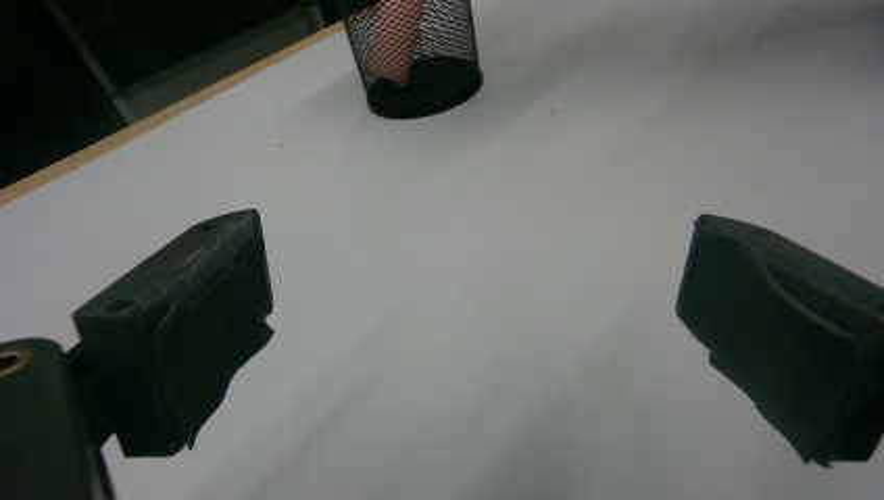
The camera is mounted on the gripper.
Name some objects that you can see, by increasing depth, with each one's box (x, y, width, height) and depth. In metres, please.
pink object: [367, 0, 58, 85]; 0.287 m
black mesh pen holder: [336, 0, 148, 119]; 0.316 m

